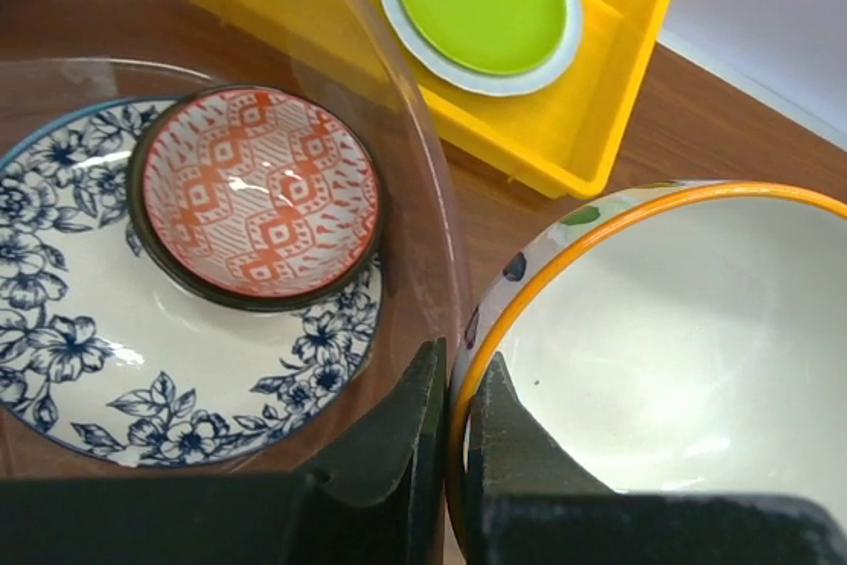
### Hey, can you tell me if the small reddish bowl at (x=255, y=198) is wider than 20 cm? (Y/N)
N

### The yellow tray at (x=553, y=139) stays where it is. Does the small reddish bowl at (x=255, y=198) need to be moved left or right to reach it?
right

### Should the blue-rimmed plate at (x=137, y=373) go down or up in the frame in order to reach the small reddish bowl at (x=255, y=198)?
up

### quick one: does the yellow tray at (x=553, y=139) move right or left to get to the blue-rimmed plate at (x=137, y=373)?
left

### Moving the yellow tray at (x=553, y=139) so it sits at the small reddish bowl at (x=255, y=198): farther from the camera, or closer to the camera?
closer

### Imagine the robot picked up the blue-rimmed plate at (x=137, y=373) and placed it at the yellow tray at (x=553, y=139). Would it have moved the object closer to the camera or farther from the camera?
farther

